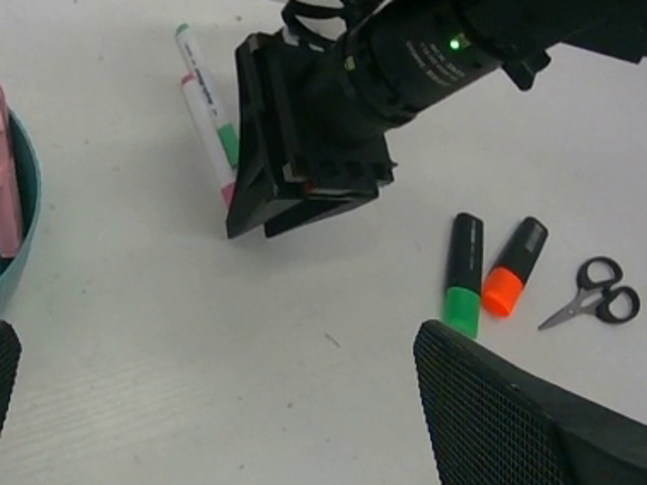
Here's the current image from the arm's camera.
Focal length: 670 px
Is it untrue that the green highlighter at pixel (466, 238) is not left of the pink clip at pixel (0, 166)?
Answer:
No.
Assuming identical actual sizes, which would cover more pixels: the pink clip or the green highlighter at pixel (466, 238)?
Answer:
The pink clip.
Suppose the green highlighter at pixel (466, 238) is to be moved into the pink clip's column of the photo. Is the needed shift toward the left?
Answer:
Yes.
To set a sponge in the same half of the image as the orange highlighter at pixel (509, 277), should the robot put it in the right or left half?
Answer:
Right.
